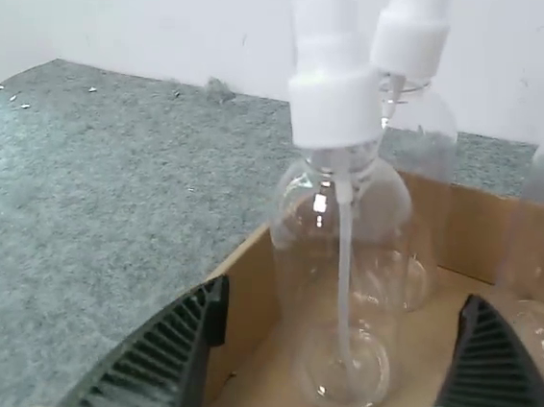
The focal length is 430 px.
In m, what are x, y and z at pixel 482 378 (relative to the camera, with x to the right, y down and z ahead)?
(0.043, 0.035, 0.088)

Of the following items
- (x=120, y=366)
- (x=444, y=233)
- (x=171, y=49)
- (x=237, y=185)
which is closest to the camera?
(x=120, y=366)

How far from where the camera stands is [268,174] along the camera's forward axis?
308 millimetres

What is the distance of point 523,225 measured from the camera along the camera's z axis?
177 millimetres

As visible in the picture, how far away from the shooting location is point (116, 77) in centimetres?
49.1

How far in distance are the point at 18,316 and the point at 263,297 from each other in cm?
13.2

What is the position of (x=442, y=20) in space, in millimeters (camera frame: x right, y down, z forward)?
(52, -56, 132)

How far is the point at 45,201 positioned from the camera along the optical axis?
310 millimetres

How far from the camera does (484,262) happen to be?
19.7cm

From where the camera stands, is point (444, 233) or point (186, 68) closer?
point (444, 233)

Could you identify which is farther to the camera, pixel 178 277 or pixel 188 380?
pixel 178 277

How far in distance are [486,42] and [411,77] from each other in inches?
6.85

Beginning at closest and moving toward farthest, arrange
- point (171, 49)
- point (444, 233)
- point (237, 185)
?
1. point (444, 233)
2. point (237, 185)
3. point (171, 49)

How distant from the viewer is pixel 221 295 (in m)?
0.117

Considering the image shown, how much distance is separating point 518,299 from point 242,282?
123 millimetres

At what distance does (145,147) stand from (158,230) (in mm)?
111

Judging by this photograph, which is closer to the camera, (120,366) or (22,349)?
(120,366)

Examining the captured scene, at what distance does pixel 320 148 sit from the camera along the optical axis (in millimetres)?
112

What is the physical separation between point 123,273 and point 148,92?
255 mm

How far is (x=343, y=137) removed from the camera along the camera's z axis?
0.109 m

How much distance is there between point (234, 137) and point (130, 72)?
0.692 ft

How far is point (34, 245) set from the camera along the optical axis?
273 mm

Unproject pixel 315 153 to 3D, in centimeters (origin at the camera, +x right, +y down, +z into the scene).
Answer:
(1.2, -1.3, 11.4)
